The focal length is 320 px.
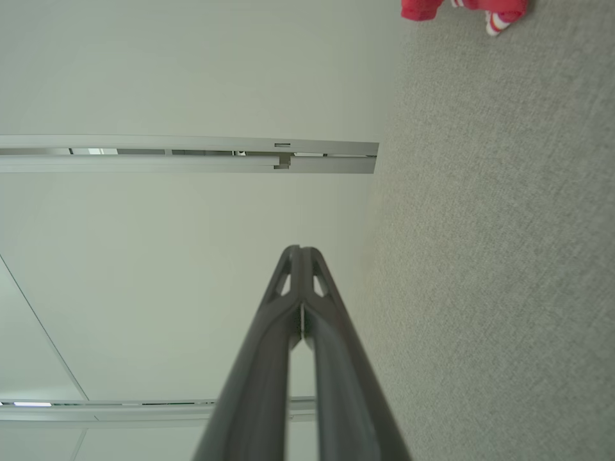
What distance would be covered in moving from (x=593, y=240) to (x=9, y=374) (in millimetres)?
1435

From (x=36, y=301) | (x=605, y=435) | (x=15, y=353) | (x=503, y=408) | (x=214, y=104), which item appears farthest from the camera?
(x=15, y=353)

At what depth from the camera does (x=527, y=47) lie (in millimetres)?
159

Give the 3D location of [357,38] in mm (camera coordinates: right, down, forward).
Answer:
(92, -347, 573)

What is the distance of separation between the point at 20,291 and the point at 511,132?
42.43 inches

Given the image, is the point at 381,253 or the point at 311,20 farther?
the point at 311,20

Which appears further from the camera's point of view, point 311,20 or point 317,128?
point 317,128

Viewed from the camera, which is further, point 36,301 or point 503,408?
point 36,301

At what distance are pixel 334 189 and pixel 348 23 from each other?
32.0 cm

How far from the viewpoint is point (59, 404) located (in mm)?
1037

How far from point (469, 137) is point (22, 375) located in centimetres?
138.0

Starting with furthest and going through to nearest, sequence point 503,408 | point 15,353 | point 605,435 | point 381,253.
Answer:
1. point 15,353
2. point 381,253
3. point 503,408
4. point 605,435

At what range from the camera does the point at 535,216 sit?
157mm

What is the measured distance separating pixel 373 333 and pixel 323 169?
0.39 m

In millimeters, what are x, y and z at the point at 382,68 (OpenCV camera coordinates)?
(145, -309, 610)

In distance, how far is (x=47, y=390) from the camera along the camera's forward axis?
39.44 inches

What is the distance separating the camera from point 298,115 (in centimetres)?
62.9

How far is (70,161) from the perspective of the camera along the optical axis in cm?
61.0

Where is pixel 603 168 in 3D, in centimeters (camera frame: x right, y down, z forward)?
(11.6, -2.4, 12.5)

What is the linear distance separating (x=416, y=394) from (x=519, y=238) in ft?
0.60

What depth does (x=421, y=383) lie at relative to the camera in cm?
27.5

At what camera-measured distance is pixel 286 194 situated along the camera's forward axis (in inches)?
27.96

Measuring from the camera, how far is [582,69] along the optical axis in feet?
0.43
